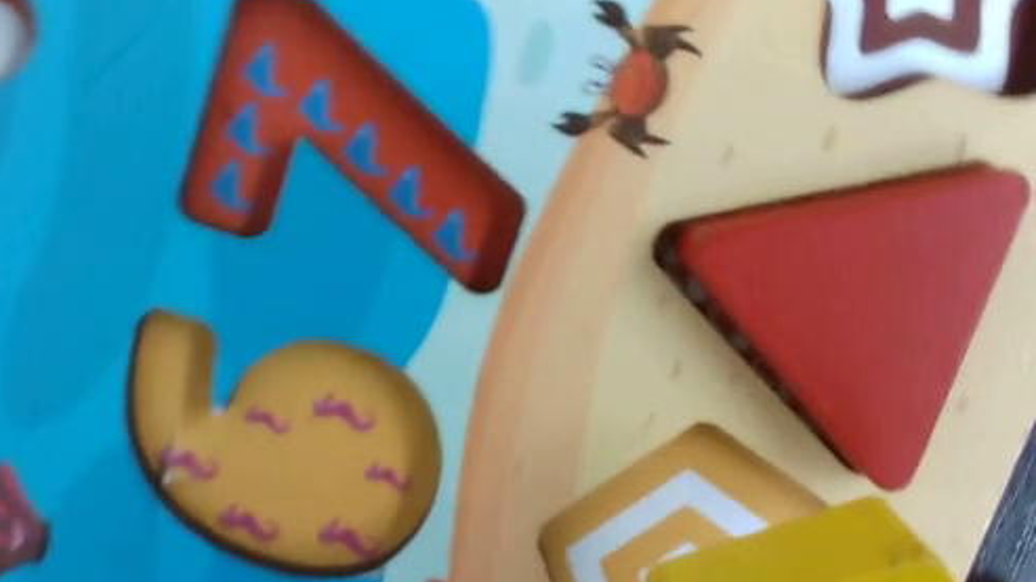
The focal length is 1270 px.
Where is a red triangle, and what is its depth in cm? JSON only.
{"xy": [856, 291], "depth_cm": 13.5}
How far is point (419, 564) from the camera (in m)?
0.150
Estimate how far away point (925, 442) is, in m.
0.138
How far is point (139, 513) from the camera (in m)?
0.152
